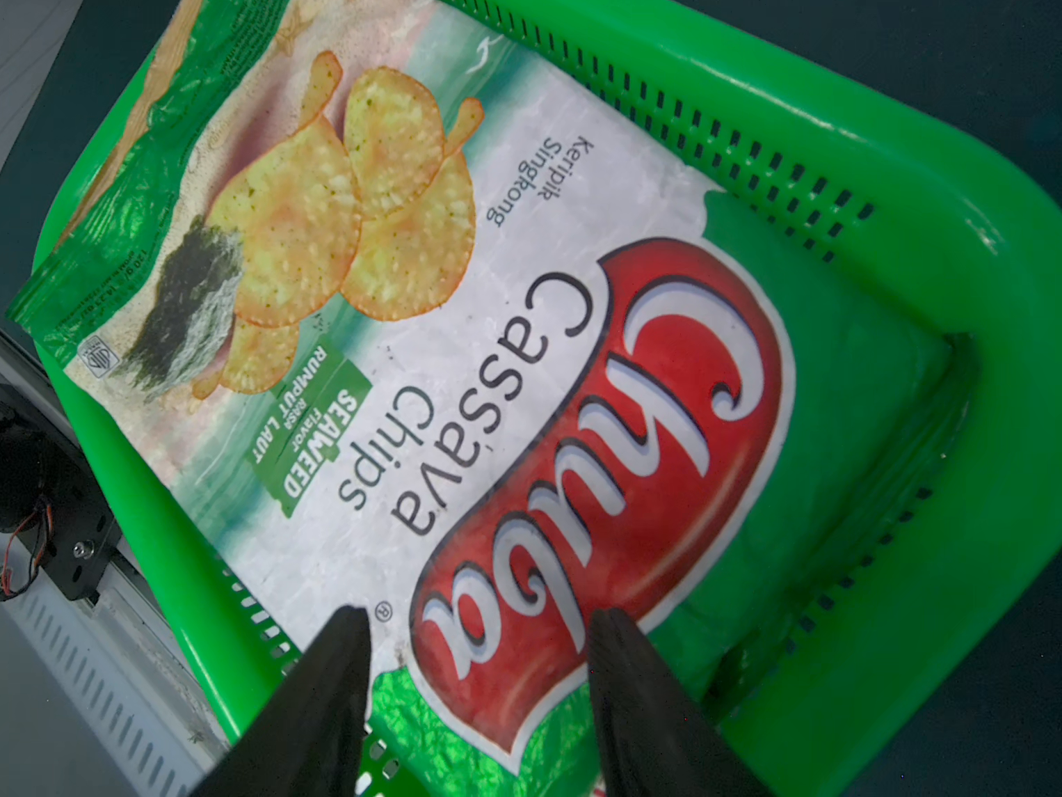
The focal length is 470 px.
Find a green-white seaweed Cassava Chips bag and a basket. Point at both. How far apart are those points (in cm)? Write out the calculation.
Green-white seaweed Cassava Chips bag: at (498, 395), depth ≈ 14.0 cm
Basket: at (878, 186), depth ≈ 13.7 cm
Difference across the image ≈ 12.5 cm
Depth difference = 14.0 − 13.7 = 0.3 cm
Distance = √(difference across the image² + depth difference²) = √(12.5² + 0.3²) = 12.5 cm
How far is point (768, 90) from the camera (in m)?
0.145
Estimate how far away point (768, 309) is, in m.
0.126
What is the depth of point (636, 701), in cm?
6.9
